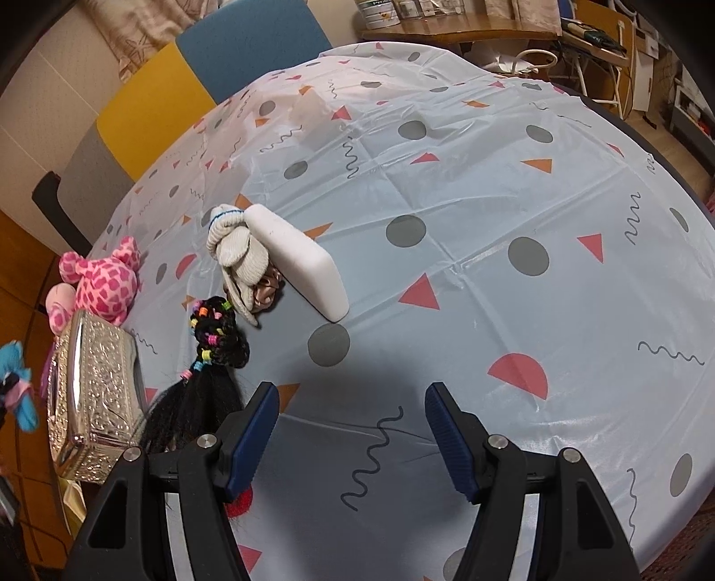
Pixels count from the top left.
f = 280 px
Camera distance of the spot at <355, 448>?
about 149 mm
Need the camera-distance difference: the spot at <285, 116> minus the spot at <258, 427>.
about 228 mm
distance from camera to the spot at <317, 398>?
about 172 mm
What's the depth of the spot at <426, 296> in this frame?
about 173 mm
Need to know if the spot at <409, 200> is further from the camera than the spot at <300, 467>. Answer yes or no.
yes
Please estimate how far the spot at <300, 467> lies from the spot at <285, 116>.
about 421 mm
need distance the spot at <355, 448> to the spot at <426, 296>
about 105 mm
